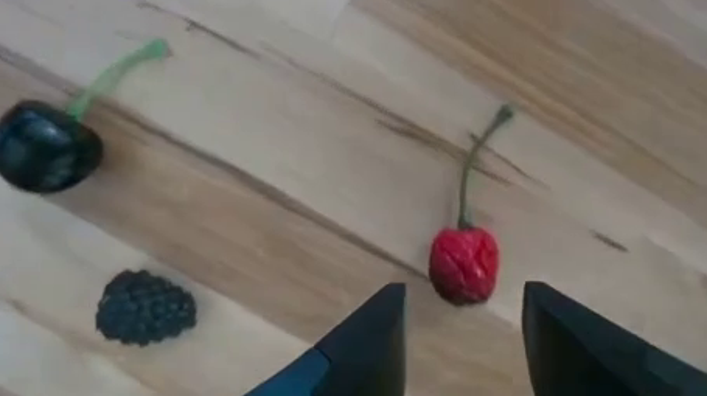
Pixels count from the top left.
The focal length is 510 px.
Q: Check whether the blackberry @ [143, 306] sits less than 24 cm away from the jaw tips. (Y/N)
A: Y
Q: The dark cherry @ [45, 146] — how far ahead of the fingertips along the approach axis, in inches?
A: About 1.4 in along the axis.
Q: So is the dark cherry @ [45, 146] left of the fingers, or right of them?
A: It's left for the dark cherry @ [45, 146].
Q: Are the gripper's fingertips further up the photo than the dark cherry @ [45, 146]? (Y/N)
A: N.
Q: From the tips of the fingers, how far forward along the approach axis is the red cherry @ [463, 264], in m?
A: Roughly 0.025 m.
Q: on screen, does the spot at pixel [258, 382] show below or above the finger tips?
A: In the picture, the spot at pixel [258, 382] is below the finger tips.
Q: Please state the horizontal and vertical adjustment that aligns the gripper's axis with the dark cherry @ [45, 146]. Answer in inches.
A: It's 4.4 in left and 1.0 in up.
